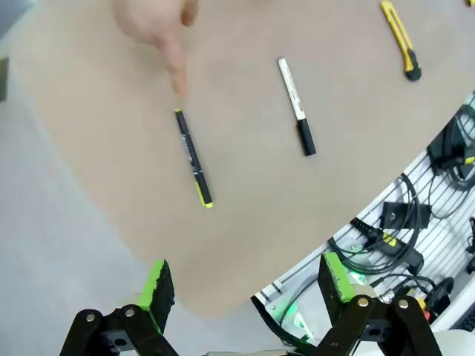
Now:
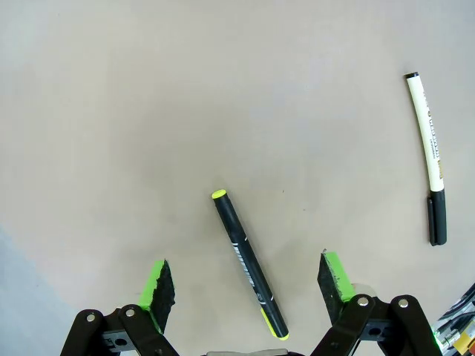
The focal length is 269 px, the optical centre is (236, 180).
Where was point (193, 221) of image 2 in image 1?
[163, 125]
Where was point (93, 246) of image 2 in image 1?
[108, 141]
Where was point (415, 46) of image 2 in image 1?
[285, 44]
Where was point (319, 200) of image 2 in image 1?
[226, 118]
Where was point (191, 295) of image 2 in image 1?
[156, 171]
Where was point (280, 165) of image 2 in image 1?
[207, 100]
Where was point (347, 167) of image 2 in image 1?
[241, 103]
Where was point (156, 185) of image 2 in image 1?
[147, 107]
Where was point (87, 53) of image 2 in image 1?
[123, 45]
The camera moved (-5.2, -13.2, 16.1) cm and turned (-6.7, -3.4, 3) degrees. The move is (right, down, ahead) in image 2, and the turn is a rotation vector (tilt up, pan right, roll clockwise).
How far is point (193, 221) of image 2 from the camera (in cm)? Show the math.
Match in image 1: (163, 125)
Lens distortion: small
Without the rotation = (163, 125) rotated by (6.7, 3.4, -3) degrees = (174, 96)
Shift in y = 96 - 221 = -125 px
Pixels from centre = 96 - 180 = -84 px
Depth = (focal length · move down - pixels from centre · move ahead) / shift = (269 · (-13.2) - (-84) · 16.1) / (-125) = (-3550.8 - (-1352.4)) / (-125) = -2198.4 / (-125) = 17.6 cm
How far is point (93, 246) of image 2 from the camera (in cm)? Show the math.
Match in image 1: (108, 141)
Lens distortion: too large to triangulate
Estimated depth ≈ 17.5 cm
